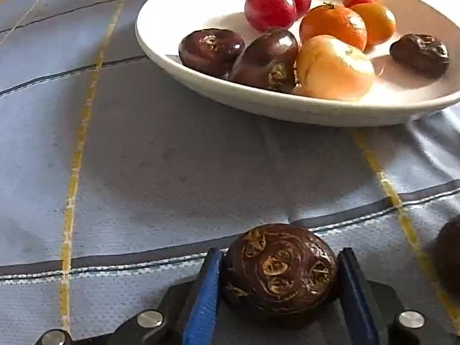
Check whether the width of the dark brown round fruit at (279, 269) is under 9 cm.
Yes.

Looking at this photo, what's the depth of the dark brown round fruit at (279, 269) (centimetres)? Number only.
10.4

